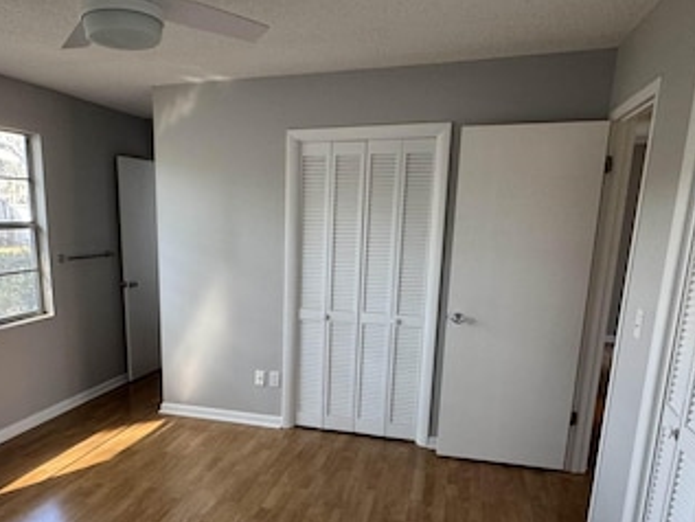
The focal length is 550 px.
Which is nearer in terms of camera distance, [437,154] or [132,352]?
[437,154]

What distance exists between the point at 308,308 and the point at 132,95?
202 cm

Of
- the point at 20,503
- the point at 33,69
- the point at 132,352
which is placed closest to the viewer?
the point at 20,503

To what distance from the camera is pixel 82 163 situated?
164 inches

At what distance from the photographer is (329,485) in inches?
118

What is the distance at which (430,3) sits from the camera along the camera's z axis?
252 cm

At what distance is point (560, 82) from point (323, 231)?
5.01 feet

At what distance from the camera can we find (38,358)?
11.9ft

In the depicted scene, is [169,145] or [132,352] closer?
[169,145]

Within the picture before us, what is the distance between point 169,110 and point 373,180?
1459mm

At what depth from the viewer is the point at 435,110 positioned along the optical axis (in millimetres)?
3520

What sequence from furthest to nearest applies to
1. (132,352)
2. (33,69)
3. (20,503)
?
(132,352) > (33,69) > (20,503)

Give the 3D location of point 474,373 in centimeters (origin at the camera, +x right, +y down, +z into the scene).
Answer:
(74, 71, 344)

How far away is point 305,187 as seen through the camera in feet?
12.2

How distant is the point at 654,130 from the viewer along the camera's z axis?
2464 mm

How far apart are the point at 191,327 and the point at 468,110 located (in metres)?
2.27

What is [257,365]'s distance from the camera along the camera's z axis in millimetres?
3832

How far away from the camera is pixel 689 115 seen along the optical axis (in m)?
2.09

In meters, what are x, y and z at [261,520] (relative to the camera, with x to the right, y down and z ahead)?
(-0.43, 1.30, 2.56)

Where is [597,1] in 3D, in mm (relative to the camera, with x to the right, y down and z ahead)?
(963, -1006, 2602)

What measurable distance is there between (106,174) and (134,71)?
1347mm

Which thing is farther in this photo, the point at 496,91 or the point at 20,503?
the point at 496,91

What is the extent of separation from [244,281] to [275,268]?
9.5 inches
